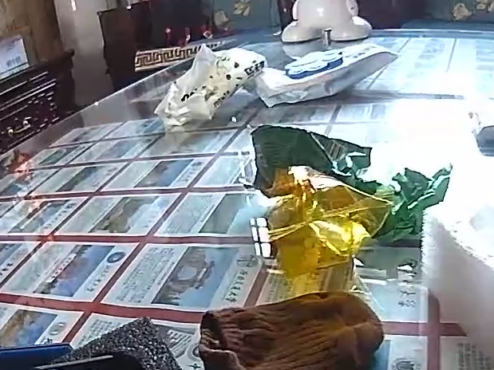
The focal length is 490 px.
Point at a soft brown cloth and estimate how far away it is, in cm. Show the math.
Location: (312, 340)
Opposite edges: (202, 360), (382, 328)
Apparent span = sqrt((382 - 202)^2 + (360 - 328)^2) = 183 px
Physical span ≈ 8.6 cm
Distance from the camera = focal length * physical span / apparent span = 490 * 8.6 / 183 = 23.0 cm
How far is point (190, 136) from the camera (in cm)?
55.3
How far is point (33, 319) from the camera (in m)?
0.290
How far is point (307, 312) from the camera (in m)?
0.250
